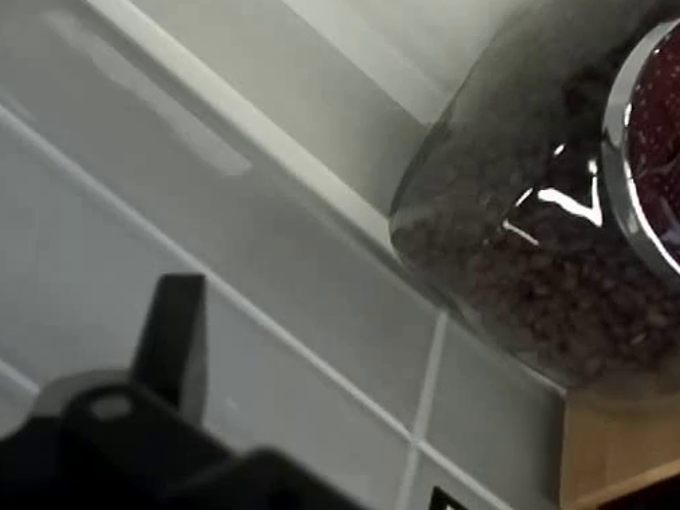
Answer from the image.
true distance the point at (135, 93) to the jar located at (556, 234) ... 21.7 centimeters
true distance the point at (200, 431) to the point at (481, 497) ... 43.7 centimeters
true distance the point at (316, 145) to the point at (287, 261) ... 7.4 centimeters
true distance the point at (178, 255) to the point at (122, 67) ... 10.7 centimeters
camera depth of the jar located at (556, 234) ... 45.3 centimeters
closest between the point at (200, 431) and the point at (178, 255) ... the point at (200, 431)
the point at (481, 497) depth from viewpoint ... 52.4 centimeters
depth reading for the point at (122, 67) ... 49.0 centimeters
